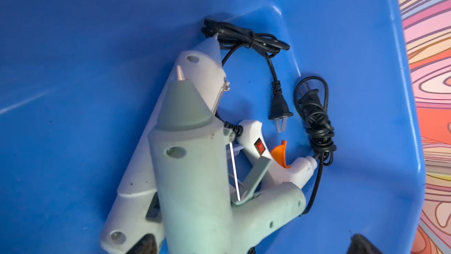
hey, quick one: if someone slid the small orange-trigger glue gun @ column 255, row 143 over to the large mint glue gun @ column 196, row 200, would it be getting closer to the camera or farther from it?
closer
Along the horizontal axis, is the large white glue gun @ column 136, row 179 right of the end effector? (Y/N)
N
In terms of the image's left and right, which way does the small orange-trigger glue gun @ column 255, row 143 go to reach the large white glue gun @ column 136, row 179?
left
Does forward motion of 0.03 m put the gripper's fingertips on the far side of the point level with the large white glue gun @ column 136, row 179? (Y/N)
N
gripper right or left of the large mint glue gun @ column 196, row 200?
right
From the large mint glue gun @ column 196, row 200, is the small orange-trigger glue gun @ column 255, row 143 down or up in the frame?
up
